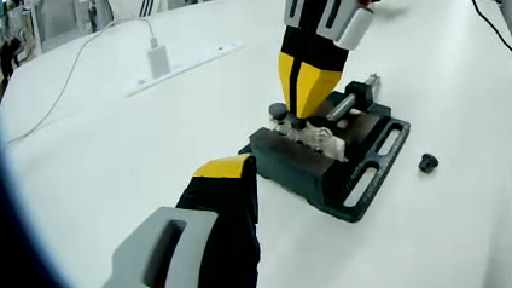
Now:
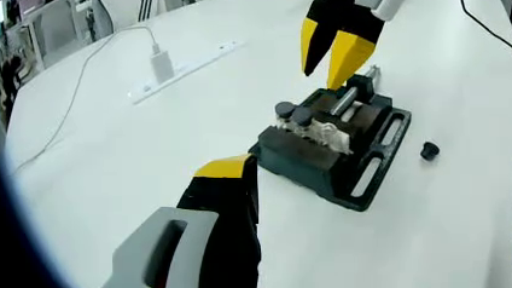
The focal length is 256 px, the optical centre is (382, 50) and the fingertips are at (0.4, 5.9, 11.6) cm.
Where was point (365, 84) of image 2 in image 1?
[364, 91]
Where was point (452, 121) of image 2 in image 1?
[451, 133]
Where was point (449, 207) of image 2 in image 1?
[447, 220]
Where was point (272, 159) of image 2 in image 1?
[263, 162]
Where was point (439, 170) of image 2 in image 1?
[437, 182]
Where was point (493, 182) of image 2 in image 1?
[491, 192]
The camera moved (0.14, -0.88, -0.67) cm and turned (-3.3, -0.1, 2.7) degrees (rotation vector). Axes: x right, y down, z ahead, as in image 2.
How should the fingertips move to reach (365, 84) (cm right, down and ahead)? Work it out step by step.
Match in image 1: (364, 91)
Lens distortion: small
Without the rotation = (364, 91) rotated by (3.3, 0.1, -2.7) degrees = (366, 77)
Shift in y = 77 - 84 = -7 px, too small to triangulate
Estimated depth: about 30.8 cm
Right of the camera = (x - centre x) * depth / focal length = (365 - 382) * 30.8 / 256 = -2.0 cm
Down from the camera = (y - centre y) * depth / focal length = (84 - 50) * 30.8 / 256 = 4.1 cm
From the fingertips = (right, down, depth) - fingertips = (-2.0, 4.1, 30.8) - (0.4, 5.9, 11.6) = (-2.4, -1.8, 19.2) cm
If I closed now, would that point be between the fingertips? no
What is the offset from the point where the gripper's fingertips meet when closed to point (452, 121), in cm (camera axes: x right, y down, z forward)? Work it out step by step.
Match in image 1: (451, 133)
Lens distortion: small
Without the rotation = (451, 133) rotated by (3.3, 0.1, -2.7) degrees = (454, 114)
Shift in y = 114 - 121 = -7 px, too small to triangulate
Estimated depth: about 31.5 cm
Right of the camera: about 9.1 cm
Down from the camera: about 9.2 cm
From the fingertips = (right, down, depth) - fingertips = (9.1, 9.2, 31.5) - (0.4, 5.9, 11.6) = (8.7, 3.3, 19.9) cm
If I closed now, would that point be between the fingertips? no
